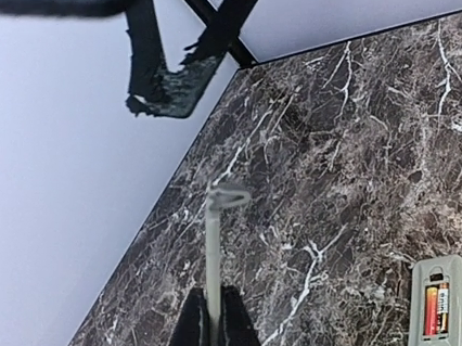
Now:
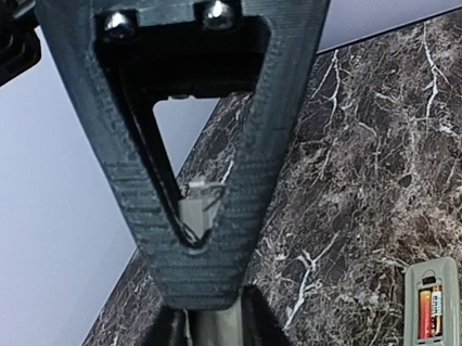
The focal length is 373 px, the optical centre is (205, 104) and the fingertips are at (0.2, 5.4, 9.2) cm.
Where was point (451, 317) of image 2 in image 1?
[457, 315]
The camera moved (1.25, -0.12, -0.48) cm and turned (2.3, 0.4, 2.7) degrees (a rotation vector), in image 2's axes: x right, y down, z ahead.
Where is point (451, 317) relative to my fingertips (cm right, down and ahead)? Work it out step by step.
In image 1: (457, 315)
Lens distortion: too large to triangulate
Estimated depth: about 21.2 cm
Right of the camera: about 19.1 cm
Down from the camera: about 16.5 cm
From the fingertips = (right, down, depth) - fingertips = (19.1, 16.5, 21.2) - (0.2, 5.4, 9.2) = (18.9, 11.1, 12.0) cm
Would the fingertips close on that exact spot? no
